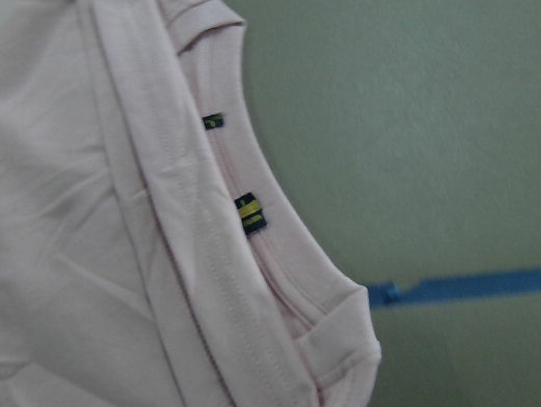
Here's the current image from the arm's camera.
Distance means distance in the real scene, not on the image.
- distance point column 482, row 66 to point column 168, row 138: 16 cm
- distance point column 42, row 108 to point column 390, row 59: 18 cm
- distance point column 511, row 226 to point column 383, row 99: 9 cm
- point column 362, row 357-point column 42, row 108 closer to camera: point column 362, row 357
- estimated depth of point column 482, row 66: 24 cm
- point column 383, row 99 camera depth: 24 cm
